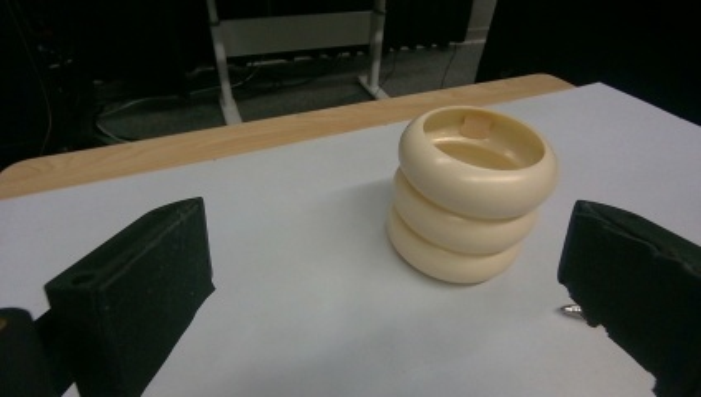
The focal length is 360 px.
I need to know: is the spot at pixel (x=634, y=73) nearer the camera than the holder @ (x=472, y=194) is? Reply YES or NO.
NO.
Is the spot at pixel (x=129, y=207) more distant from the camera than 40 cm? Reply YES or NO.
NO.
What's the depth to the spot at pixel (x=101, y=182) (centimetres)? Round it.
Its depth is about 33 cm.
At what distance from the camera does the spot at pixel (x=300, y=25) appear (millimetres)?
Maybe 1612 mm.
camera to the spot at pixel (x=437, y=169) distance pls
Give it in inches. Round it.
Depth: 8 in.
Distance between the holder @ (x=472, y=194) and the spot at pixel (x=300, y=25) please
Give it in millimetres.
Around 1633 mm.
